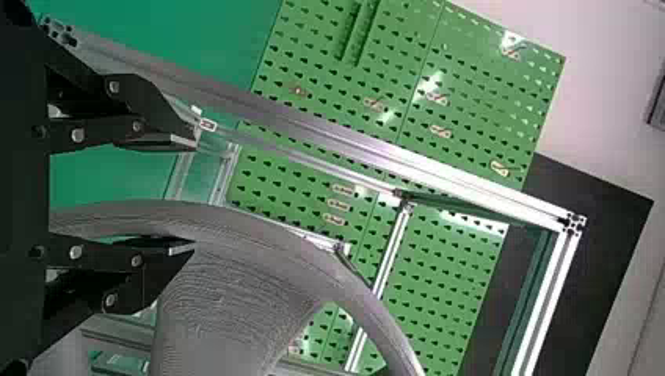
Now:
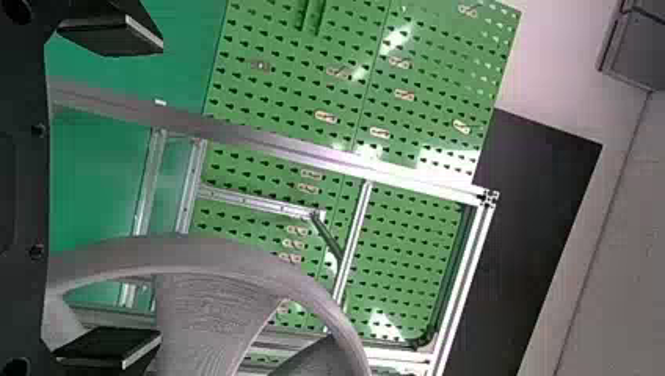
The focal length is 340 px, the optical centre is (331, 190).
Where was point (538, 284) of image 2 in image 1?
[579, 350]
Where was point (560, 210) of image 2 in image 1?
[605, 268]
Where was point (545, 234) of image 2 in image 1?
[587, 293]
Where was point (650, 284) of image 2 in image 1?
out of view
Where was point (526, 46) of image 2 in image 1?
[569, 92]
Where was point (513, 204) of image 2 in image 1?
hidden
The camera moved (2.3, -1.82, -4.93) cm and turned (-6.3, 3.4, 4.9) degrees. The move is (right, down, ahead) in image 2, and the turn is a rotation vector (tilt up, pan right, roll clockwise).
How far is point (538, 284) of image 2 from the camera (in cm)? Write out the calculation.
Match in image 1: (579, 350)
Lens distortion: small
Without the rotation = (579, 350) rotated by (6.3, -3.4, -4.9) degrees = (550, 282)
Parallax in x = 550 − 538 = 12 px
Pixels from centre = 550 − 331 = 219 px
Depth = (focal length × move right − pixels from centre × move ahead) ÷ parallax = (340 × 2.3 − 219 × (-4.93)) ÷ 12 = (782 − (-1079.67)) ÷ 12 = 1861.67 ÷ 12 = 155.1 cm
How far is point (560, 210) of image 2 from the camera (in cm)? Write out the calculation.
Match in image 1: (605, 268)
Lens distortion: small
Without the rotation = (605, 268) rotated by (6.3, -3.4, -4.9) degrees = (573, 206)
Parallax in x = 573 − 560 = 13 px
Pixels from centre = 573 − 331 = 242 px
Depth = (focal length × move right − pixels from centre × move ahead) ÷ parallax = (340 × 2.3 − 242 × (-4.93)) ÷ 13 = (782 − (-1193.06)) ÷ 13 = 1975.06 ÷ 13 = 151.9 cm
